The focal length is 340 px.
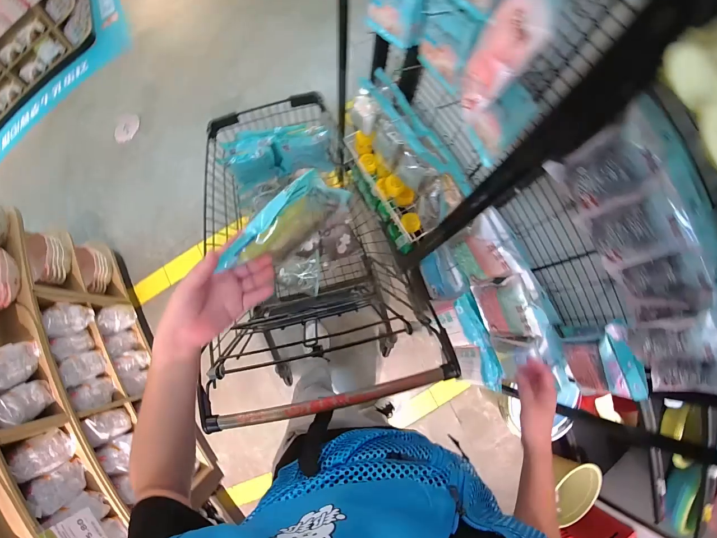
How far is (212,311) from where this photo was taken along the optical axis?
36.9 centimetres

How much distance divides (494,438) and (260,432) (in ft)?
3.577

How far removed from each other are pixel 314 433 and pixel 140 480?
26.1 cm

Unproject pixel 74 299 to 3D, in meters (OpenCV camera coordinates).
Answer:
(-0.980, 0.103, 0.887)

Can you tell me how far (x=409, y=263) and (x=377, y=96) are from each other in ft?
2.258

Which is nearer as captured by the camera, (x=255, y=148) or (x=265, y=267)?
(x=265, y=267)

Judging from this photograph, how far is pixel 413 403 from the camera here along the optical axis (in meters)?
1.362

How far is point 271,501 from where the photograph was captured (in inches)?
11.49

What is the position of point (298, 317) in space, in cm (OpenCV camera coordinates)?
(-13.8, 11.1, 77.5)

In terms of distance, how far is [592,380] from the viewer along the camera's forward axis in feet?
1.814

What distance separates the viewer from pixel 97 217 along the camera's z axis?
1.553m

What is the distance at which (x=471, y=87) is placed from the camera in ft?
1.206

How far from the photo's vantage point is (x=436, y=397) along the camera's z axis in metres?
1.405

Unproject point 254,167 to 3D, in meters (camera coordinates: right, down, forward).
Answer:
(-0.285, -0.284, 0.895)

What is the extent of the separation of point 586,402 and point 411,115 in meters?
1.221

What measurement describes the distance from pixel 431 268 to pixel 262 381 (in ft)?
2.757

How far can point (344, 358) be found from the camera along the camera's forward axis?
1387 mm

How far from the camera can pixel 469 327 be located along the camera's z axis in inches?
39.41

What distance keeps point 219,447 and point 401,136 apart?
4.611 feet

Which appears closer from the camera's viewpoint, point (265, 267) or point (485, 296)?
point (265, 267)
